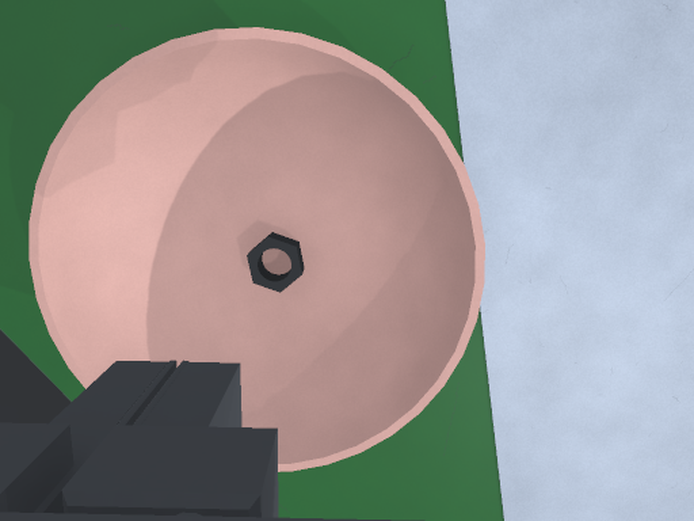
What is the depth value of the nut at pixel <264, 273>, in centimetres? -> 20.8 cm
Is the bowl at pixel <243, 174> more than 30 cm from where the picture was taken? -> no
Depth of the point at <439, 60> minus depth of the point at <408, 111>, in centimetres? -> 3.7 cm
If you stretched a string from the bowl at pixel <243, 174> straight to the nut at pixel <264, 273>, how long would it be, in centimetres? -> 3.9 cm
